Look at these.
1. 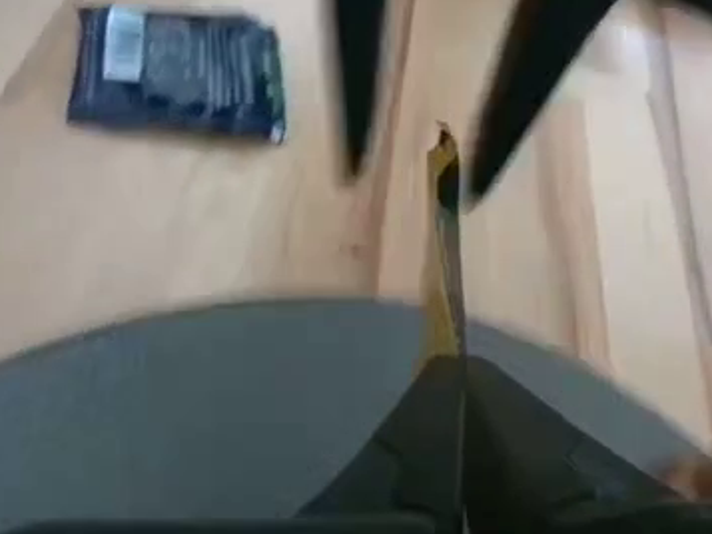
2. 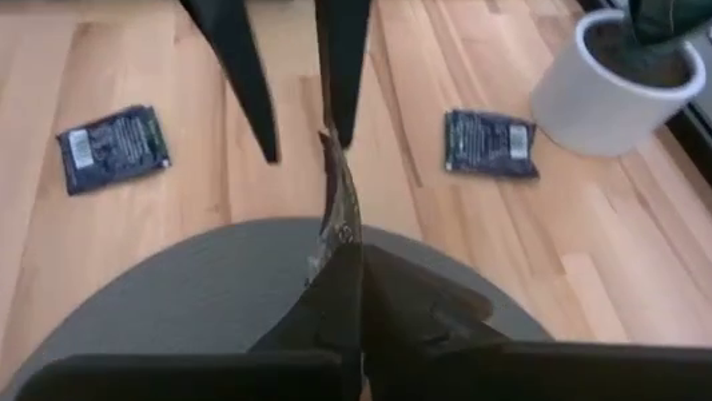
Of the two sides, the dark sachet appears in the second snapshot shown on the left.
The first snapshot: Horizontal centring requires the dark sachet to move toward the right.
